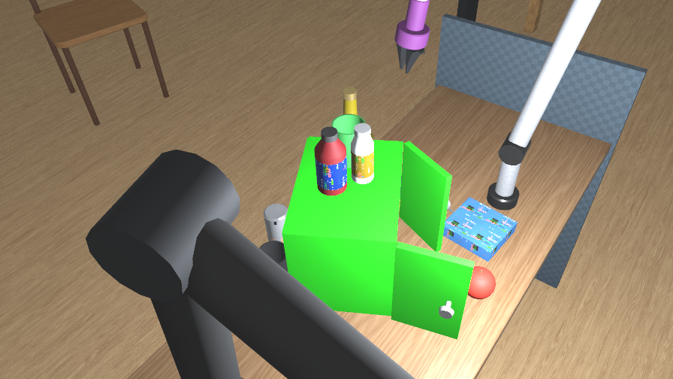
> Find the depth of point (534, 262).
a) 56cm
b) 175cm
c) 120cm
d) 82cm
c
> Straight-line distance, the box seen at (478, 228) to the bottle seen at (330, 163)?
a) 44cm
b) 75cm
a
> What is the distance between the camera and the bottle seen at (330, 163)?
a) 211cm
b) 98cm
c) 144cm
b
> How far from the camera would you say the box seen at (478, 228) is?
a) 86cm
b) 123cm
b
> How much distance separates the camera from point (270, 230)?
a) 422cm
b) 806cm
c) 116cm
d) 221cm
c
> How much is the distance from point (550, 353) to point (417, 218)?
a) 86cm
b) 18cm
c) 39cm
d) 189cm
a
